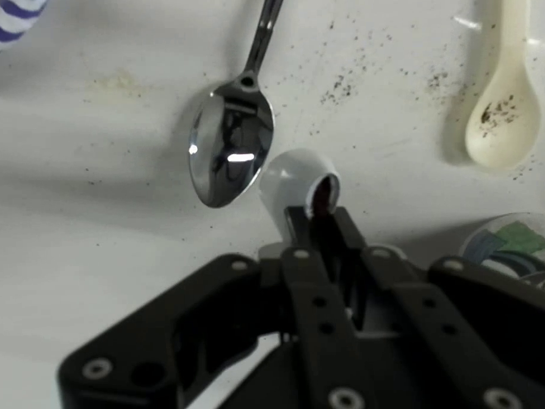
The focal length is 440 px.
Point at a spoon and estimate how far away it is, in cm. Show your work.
Pixel: (505, 119)
Opposite edges: (493, 168), (529, 7)
Apparent size = √((529 − 493)² + (168 − 7)²) = 165 px
Real size ≈ 7.8 cm
Distance = focal length × real size ÷ apparent size = 440 × 7.8 ÷ 165 = 20.8 cm
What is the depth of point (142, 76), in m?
0.22
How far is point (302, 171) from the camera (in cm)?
17.2
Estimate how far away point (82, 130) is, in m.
0.24
